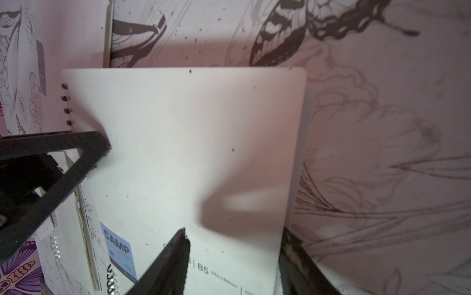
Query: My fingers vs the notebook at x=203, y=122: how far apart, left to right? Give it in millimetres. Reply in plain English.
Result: Measured sideways from the fingers, the position of the notebook at x=203, y=122 is 16 millimetres to the left.
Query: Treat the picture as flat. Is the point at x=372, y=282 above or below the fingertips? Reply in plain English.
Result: In the picture, the point at x=372, y=282 is below the fingertips.
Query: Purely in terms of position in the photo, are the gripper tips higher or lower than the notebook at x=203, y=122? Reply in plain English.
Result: The gripper tips are lower in the photo.
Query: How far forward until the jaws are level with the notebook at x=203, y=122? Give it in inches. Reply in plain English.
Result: The axial distance from the jaws to the notebook at x=203, y=122 is 1 inch.
